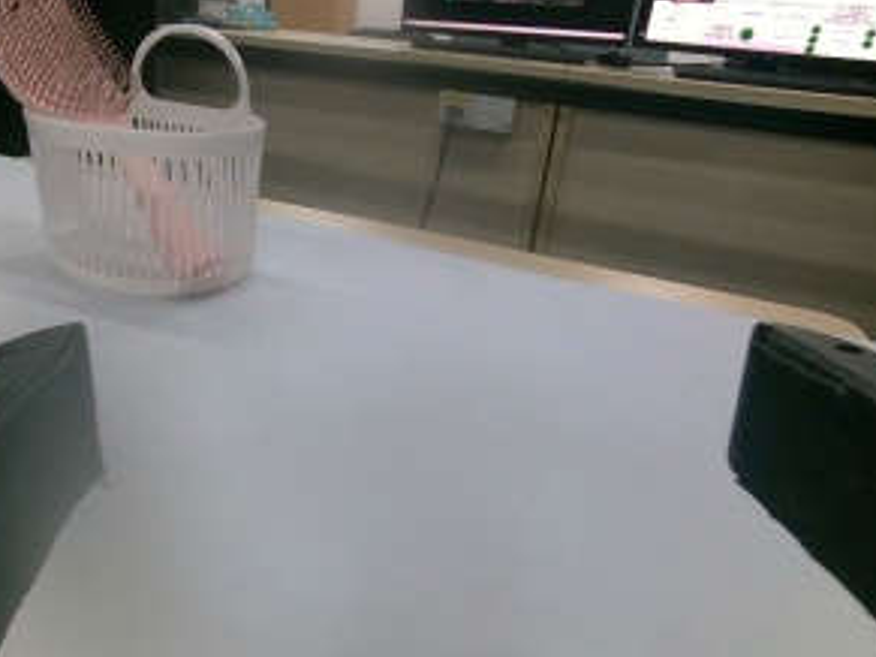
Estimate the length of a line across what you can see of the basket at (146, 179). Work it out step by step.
Actual size ≈ 12.3 cm
Opposite edges: (39, 183), (259, 146)
Apparent size = sqrt((259 - 39)^2 + (183 - 146)^2) = 223 px
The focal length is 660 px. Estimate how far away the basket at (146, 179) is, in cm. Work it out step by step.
Distance = focal length * actual size / apparent size = 660 * 12.3 / 223 = 36.4 cm
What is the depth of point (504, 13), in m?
1.741
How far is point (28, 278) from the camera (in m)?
0.381
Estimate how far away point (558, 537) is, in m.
0.221
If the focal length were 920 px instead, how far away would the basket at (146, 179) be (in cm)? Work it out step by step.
Distance = focal length * actual size / apparent size = 920 * 12.3 / 223 = 50.7 cm
